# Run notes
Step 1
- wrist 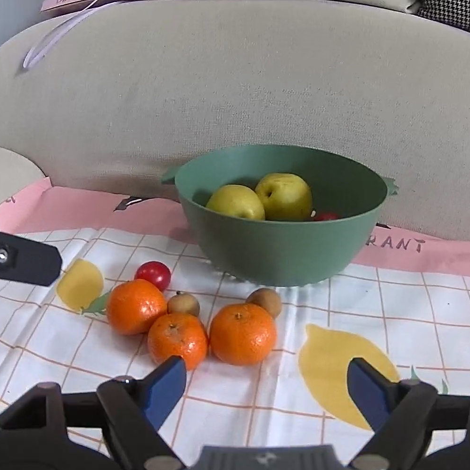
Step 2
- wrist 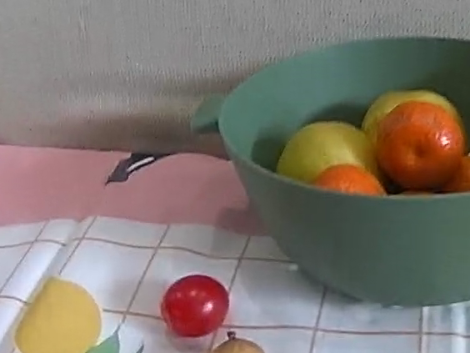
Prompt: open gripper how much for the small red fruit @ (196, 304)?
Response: About 3.3cm, judging by the image.

